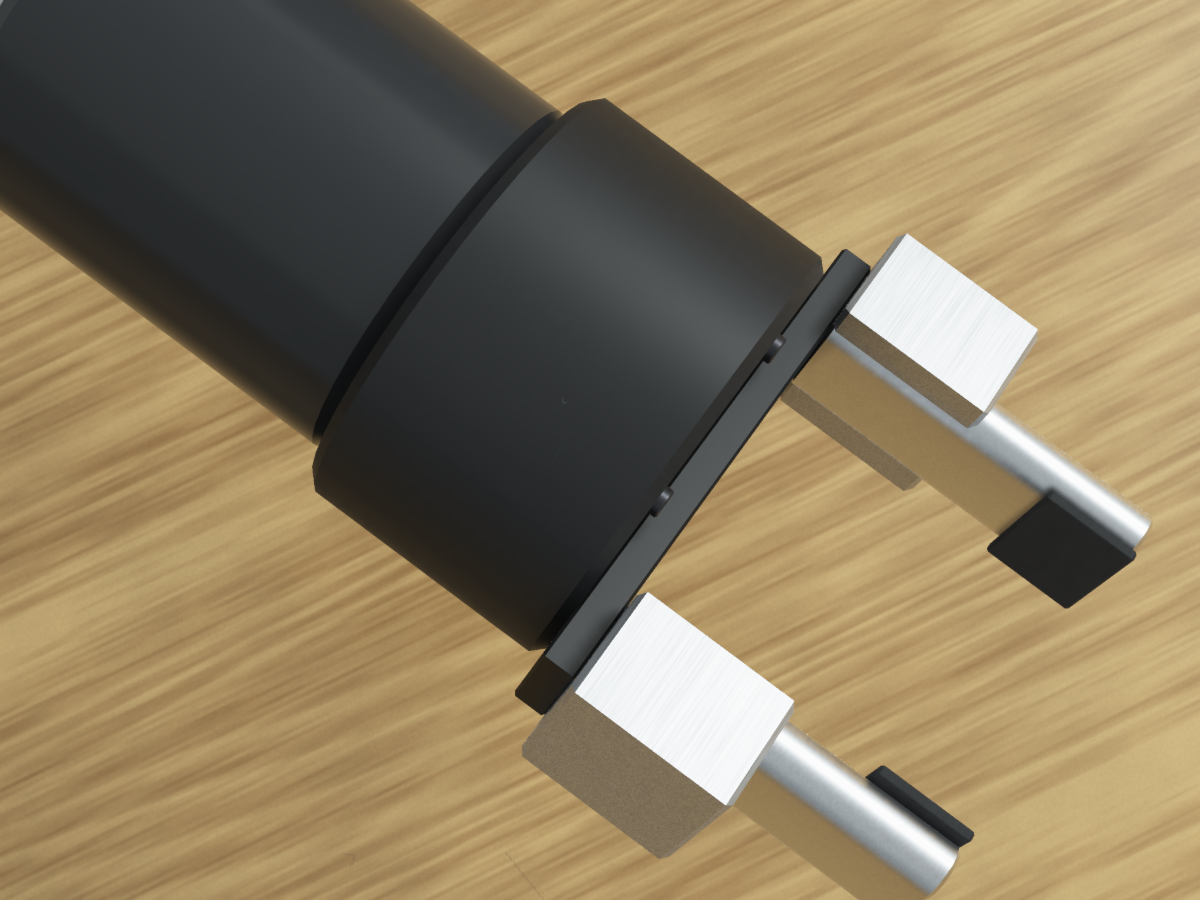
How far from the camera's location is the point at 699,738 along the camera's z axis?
1.001ft

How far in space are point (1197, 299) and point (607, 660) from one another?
1.052 feet

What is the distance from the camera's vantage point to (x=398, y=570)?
564 millimetres

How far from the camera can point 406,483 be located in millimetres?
315

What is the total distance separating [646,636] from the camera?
12.18 inches

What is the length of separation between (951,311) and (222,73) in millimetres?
122

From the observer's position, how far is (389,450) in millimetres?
313

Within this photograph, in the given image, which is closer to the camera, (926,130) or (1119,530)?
(1119,530)

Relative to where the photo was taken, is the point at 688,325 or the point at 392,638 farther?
the point at 392,638

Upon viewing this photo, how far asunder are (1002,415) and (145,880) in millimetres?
299

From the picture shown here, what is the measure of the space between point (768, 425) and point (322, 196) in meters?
0.275

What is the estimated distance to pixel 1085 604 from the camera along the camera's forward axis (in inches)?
22.13

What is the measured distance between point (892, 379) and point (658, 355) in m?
0.058

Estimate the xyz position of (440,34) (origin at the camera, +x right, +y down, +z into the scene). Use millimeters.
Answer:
(-25, -65, 331)

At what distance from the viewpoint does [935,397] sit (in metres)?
0.345

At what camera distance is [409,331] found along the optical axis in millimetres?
305

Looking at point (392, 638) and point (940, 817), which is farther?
point (392, 638)

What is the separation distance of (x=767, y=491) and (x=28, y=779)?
208 mm

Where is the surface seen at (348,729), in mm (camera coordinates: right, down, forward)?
(-66, 73, 558)

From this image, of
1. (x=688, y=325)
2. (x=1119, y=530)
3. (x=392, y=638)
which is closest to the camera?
(x=688, y=325)

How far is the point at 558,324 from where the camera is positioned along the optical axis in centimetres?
30.4

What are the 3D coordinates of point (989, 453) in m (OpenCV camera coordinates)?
(0.063, 0.001, 0.347)

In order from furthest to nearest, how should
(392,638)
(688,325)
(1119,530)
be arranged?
(392,638) > (1119,530) > (688,325)
